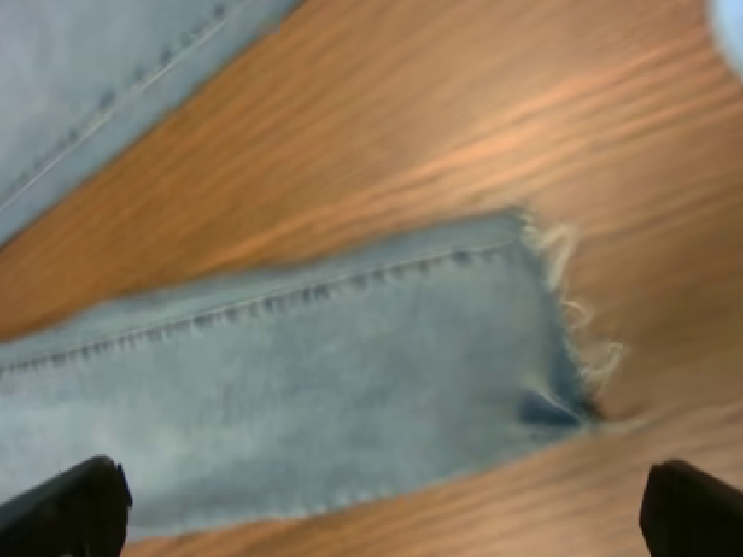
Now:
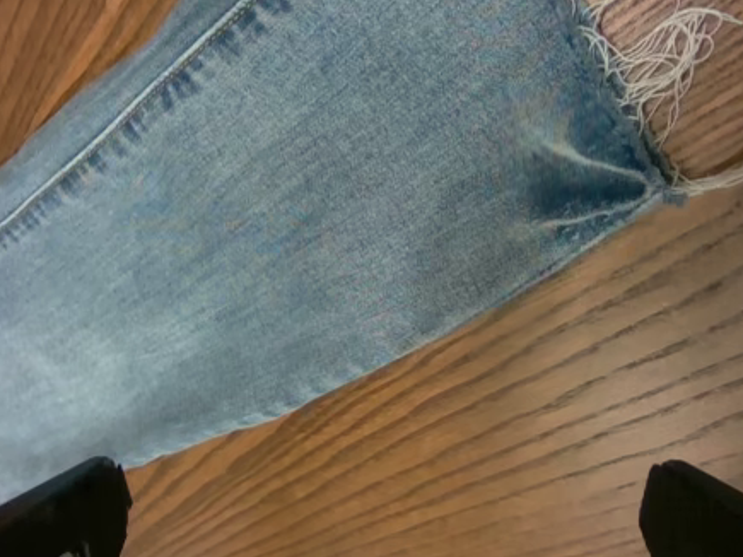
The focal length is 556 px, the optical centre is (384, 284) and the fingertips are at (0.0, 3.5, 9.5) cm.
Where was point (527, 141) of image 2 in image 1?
[524, 382]
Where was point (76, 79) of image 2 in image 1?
[233, 259]
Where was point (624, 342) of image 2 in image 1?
[554, 504]
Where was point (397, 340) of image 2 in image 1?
[420, 478]
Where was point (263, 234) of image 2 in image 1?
[344, 392]
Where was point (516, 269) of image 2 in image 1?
[504, 449]
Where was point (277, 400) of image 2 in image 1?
[315, 503]
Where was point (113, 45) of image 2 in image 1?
[271, 250]
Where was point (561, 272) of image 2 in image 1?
[529, 457]
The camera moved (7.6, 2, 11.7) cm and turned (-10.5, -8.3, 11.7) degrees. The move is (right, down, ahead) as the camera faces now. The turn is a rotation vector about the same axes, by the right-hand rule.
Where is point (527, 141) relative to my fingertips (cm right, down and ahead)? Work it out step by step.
Same point in image 1: (524, 382)
Lens distortion: small
Corrected for the turn = (524, 382) rotated by (10.5, 8.3, -11.7) degrees = (619, 242)
Shift in y = 242 - 141 = 101 px
Pixels from centre = 242 - 284 = -42 px
Depth = (focal length * move down - pixels from centre * move ahead) / shift = (556 * 2 - (-42) * 11.7) / 101 = (1112 - (-491.4)) / 101 = 1603.4 / 101 = 15.9 cm
Right of the camera = (x - centre x) * depth / focal length = (527 - 384) * 15.9 / 556 = 4.1 cm
Down from the camera = (y - centre y) * depth / focal length = (141 - 284) * 15.9 / 556 = -4.1 cm
Offset = (right, down, depth) - fingertips = (4.1, -4.1, 15.9) - (0.0, 3.5, 9.5) = (4.1, -7.6, 6.4) cm
Between the fingers? no
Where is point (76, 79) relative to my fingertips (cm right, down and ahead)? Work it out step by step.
Same point in image 1: (233, 259)
Lens distortion: small
Corrected for the turn = (233, 259) rotated by (10.5, 8.3, -11.7) degrees = (302, 181)
Shift in x = 302 - 76 = 226 px
Pixels from centre = 302 - 384 = -82 px
Depth = (focal length * move right - pixels from centre * move ahead) / shift = (556 * 7.6 - (-82) * 11.7) / 226 = (4225.6 - (-959.4)) / 226 = 5185 / 226 = 22.9 cm
Right of the camera: about -12.8 cm
Down from the camera: about -8.6 cm
Offset = (right, down, depth) - fingertips = (-12.8, -8.6, 22.9) - (0.0, 3.5, 9.5) = (-12.8, -12.1, 13.4) cm
Between the fingers? no
